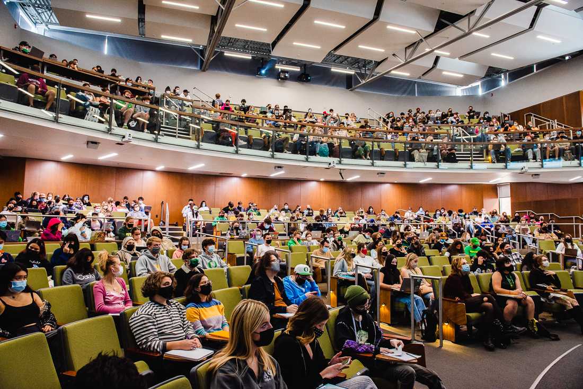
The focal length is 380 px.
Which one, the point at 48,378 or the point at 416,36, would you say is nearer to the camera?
the point at 48,378

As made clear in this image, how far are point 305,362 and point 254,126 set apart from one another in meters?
10.3

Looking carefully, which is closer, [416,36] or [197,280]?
[197,280]

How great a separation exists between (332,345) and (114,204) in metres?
10.3

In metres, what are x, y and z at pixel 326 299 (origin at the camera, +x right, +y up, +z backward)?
(0.61, -1.84, -6.60)

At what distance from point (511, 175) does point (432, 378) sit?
15.0 m

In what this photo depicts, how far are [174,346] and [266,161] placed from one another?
33.0 feet

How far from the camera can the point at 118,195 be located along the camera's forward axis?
46.6ft

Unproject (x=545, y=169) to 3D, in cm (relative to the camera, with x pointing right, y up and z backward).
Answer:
(963, 95, -1434)

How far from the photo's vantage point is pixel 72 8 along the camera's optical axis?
42.0 feet

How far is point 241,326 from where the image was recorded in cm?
203

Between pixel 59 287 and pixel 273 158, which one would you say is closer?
pixel 59 287

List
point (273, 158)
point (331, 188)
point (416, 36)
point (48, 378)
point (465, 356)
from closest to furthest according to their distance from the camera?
point (48, 378)
point (465, 356)
point (273, 158)
point (416, 36)
point (331, 188)

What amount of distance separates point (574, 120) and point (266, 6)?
15.6 m

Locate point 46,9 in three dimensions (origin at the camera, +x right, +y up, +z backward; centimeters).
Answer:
(-922, 696, -1426)

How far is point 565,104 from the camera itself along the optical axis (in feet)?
60.7

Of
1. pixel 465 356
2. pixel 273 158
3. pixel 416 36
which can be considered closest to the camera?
pixel 465 356

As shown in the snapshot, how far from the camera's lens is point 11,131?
8.58m

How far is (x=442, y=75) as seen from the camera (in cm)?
1975

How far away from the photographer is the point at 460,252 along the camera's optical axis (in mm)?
8391

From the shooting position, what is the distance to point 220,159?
12.2 meters

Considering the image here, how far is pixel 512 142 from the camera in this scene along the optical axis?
47.5 feet

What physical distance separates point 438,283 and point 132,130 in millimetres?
8019
